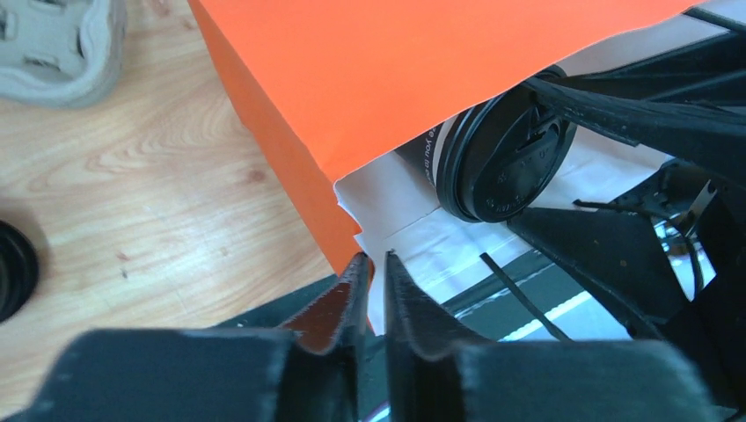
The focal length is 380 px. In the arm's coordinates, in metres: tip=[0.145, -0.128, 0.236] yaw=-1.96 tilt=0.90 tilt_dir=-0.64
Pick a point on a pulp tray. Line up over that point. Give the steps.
Pulp tray: at (53, 39)
Going straight down, the gripper lands at: (304, 224)
Gap right in the image ≈ -0.187 m
Gap up in the image ≈ 0.139 m
Image right, in the arm's axes = (cos(yaw), sin(yaw)) = (cos(-1.96), sin(-1.96)) = (-0.379, -0.925)
Image up, in the arm's axes = (-sin(yaw), cos(yaw)) = (0.925, -0.379)
Move = gap right × image right + gap up × image up = -0.187 × (-0.379, -0.925) + 0.139 × (0.925, -0.379) = (0.199, 0.120) m
Goal = tip + move = (0.145, -0.128) + (0.199, 0.120) = (0.344, -0.008) m
Length of the move = √(0.199² + 0.120²) = 0.232 m
Lined up before the move (within 0.02 m)? 0.232 ≥ 0.02, so no
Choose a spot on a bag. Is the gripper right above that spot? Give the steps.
Bag: at (396, 71)
Going straight down, the gripper lands at: (304, 224)
Gap right in the image ≈ -0.001 m
Gap up in the image ≈ 0.066 m
Image right, in the arm's axes = (cos(yaw), sin(yaw)) = (cos(-1.96), sin(-1.96)) = (-0.379, -0.925)
Image up, in the arm's axes = (-sin(yaw), cos(yaw)) = (0.925, -0.379)
Move = gap right × image right + gap up × image up = -0.001 × (-0.379, -0.925) + 0.066 × (0.925, -0.379) = (0.061, -0.024) m
Goal = tip + move = (0.145, -0.128) + (0.061, -0.024) = (0.206, -0.152) m
Length of the move = √(0.061² + (-0.024)²) = 0.066 m
Lined up (within 0.02 m)? 0.066 ≥ 0.02, so no
